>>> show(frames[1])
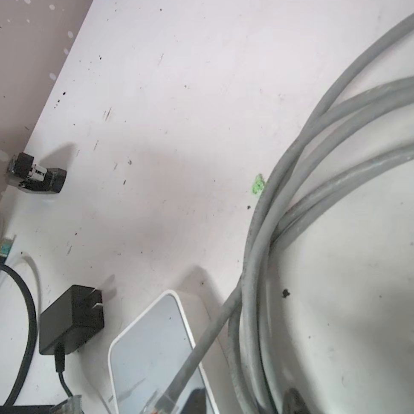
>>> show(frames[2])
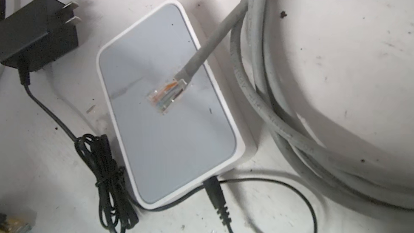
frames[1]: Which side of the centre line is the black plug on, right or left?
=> left
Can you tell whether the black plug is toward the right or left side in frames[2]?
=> left
